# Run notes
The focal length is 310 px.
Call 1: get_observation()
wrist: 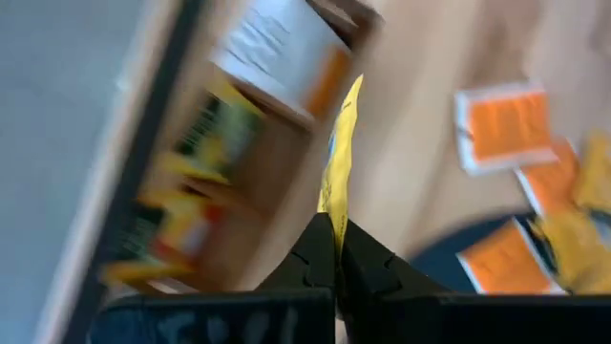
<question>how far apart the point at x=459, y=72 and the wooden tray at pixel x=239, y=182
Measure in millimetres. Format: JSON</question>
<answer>{"answer_mm": 212}</answer>
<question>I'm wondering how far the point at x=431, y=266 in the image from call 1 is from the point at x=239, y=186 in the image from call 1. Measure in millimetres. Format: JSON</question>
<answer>{"answer_mm": 184}</answer>
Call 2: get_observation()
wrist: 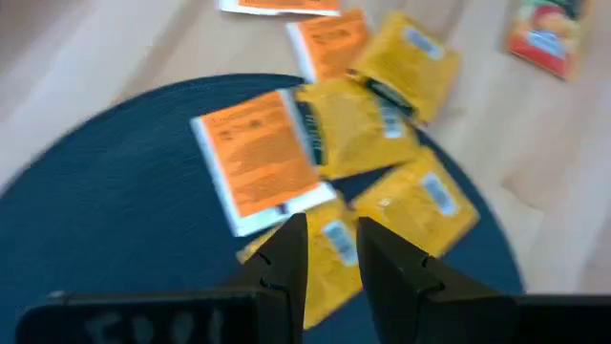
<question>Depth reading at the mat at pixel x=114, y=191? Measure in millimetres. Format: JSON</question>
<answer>{"answer_mm": 191}</answer>
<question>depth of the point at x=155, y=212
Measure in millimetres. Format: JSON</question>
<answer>{"answer_mm": 193}</answer>
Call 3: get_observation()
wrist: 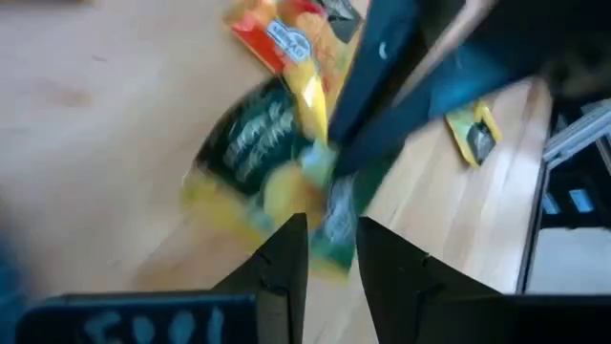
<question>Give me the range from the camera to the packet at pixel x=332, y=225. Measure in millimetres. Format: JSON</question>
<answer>{"answer_mm": 110}</answer>
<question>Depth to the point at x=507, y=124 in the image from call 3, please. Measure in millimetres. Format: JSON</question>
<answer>{"answer_mm": 298}</answer>
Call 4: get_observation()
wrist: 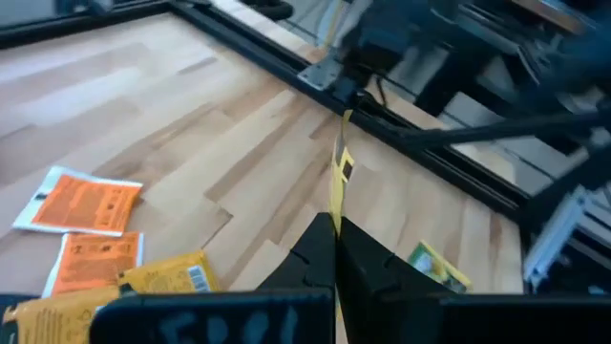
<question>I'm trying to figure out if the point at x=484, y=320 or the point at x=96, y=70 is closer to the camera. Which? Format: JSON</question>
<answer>{"answer": "point at x=484, y=320"}</answer>
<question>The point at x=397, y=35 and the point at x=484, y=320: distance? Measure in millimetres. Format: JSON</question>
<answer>{"answer_mm": 465}</answer>
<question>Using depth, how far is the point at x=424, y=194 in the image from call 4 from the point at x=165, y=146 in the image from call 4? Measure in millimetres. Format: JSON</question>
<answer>{"answer_mm": 369}</answer>
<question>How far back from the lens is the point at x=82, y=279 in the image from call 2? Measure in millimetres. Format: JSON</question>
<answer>{"answer_mm": 184}</answer>
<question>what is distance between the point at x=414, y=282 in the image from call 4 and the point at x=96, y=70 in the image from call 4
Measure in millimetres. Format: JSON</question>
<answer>{"answer_mm": 491}</answer>
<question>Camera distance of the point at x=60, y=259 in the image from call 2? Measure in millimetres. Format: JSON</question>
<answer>{"answer_mm": 184}</answer>
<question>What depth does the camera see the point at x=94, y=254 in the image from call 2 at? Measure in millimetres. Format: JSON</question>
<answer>{"answer_mm": 186}</answer>
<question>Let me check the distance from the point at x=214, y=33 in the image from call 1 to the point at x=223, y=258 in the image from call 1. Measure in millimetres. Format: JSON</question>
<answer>{"answer_mm": 187}</answer>
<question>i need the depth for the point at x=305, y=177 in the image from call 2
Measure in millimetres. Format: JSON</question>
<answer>{"answer_mm": 202}</answer>
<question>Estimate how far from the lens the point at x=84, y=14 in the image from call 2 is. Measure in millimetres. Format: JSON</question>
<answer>{"answer_mm": 200}</answer>
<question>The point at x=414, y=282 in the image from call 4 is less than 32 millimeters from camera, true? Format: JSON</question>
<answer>{"answer": false}</answer>
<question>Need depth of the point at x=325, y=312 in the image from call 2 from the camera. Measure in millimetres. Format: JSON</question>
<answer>{"answer_mm": 199}</answer>
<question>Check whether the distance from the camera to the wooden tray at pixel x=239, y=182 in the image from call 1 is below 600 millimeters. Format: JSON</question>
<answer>{"answer": true}</answer>
